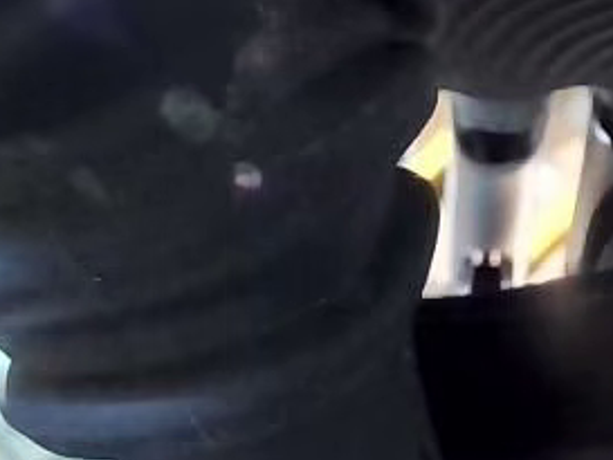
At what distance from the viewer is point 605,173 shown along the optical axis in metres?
0.146

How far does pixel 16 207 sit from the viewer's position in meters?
0.060

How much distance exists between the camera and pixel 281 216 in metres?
0.065

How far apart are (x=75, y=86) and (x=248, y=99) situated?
1.3 cm

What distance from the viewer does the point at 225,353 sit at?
71 millimetres

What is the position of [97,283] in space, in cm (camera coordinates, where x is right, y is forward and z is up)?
(-1.9, 6.5, -0.5)

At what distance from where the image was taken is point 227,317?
0.228ft

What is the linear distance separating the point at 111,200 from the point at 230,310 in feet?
0.054

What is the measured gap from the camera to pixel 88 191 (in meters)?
0.059

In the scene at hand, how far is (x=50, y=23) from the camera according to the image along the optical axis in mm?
52

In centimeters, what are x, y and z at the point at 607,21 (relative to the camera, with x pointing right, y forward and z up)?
(3.8, 8.7, 2.6)

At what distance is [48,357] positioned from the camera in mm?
72

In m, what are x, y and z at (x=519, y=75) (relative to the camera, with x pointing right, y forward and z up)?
(0.030, 0.099, 0.022)

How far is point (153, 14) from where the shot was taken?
0.176ft

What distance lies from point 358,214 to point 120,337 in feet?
0.088
